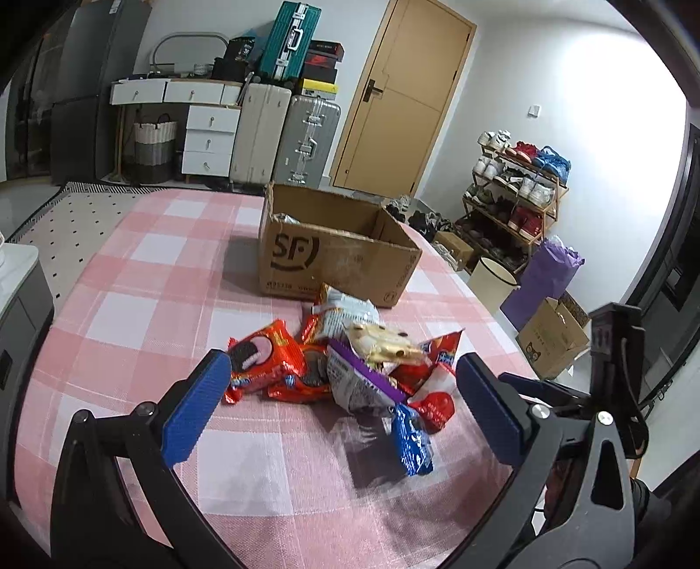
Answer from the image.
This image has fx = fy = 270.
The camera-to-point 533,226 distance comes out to 1.3 metres.
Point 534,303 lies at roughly 1.3 metres from the camera.
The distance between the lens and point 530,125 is 1.5 metres.
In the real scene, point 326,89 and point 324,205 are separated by 1.7 metres, point to point.
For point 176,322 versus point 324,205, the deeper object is point 324,205.
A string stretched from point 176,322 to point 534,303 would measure 1.6 metres.
